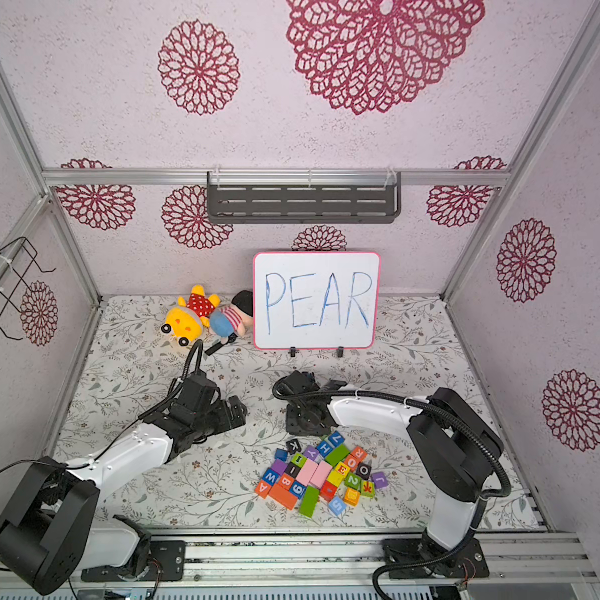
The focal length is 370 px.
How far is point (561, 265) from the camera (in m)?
0.828
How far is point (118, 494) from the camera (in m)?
0.841
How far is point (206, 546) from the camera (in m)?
0.783
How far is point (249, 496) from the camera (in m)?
0.843
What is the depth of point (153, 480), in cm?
85.9
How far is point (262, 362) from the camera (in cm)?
107.7
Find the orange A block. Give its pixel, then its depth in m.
(262, 488), 0.836 m
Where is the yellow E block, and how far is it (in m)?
(337, 476), 0.844 m
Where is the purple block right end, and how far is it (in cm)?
(380, 479), 85.1 cm
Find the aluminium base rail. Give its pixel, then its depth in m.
(521, 559), 0.771 m
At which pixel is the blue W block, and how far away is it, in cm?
(270, 476), 85.6 cm
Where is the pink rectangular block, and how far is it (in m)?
(313, 473), 0.858 m
